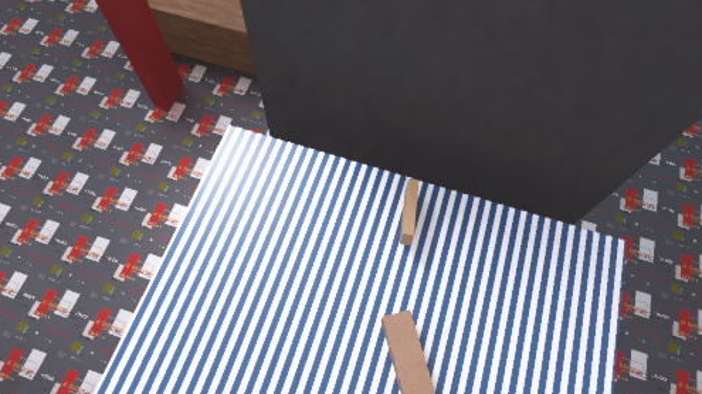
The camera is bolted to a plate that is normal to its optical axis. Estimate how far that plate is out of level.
Around 25 degrees.
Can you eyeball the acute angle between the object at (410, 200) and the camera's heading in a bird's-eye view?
Around 4 degrees.
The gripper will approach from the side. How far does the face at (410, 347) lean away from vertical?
Around 90 degrees.
